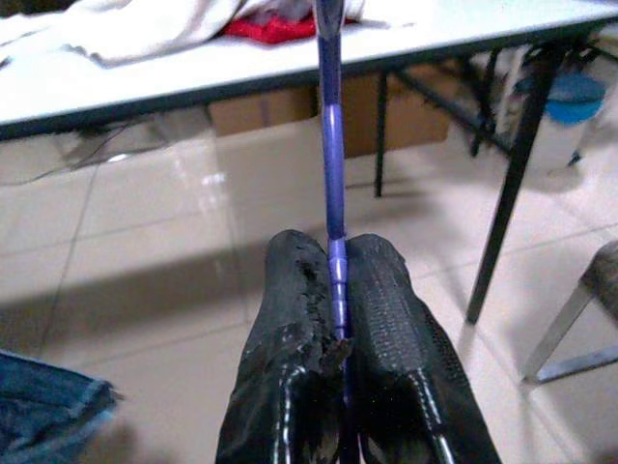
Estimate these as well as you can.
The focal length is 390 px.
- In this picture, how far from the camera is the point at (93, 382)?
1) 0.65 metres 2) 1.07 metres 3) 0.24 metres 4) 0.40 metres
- 4
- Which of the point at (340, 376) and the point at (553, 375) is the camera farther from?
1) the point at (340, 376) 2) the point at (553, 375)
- 2
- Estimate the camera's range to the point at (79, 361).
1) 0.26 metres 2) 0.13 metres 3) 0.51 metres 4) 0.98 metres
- 4
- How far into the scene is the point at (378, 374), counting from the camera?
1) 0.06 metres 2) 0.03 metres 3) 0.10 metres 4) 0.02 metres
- 1
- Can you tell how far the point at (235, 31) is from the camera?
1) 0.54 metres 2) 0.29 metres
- 1
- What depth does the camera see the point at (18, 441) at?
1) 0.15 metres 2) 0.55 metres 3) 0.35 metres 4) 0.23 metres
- 3
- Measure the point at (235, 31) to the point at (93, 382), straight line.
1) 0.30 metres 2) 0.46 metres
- 2
